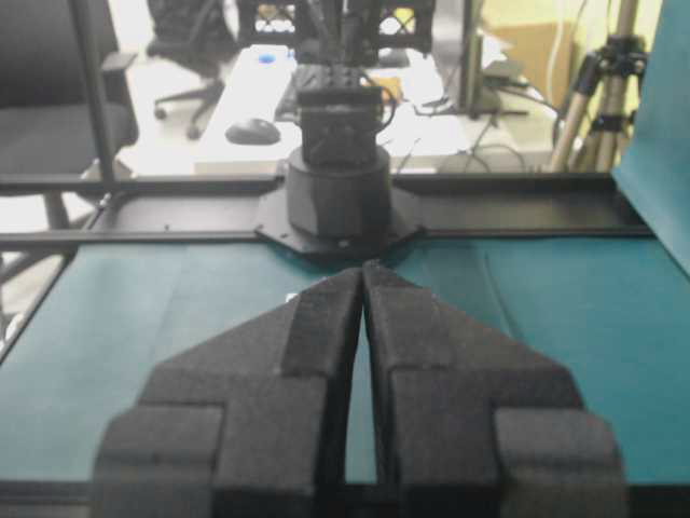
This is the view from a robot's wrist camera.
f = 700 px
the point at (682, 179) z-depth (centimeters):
68.1
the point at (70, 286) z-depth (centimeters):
66.6
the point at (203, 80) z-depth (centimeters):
309.9
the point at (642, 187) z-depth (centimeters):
77.9
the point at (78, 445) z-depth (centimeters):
49.3
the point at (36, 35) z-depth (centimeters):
172.1
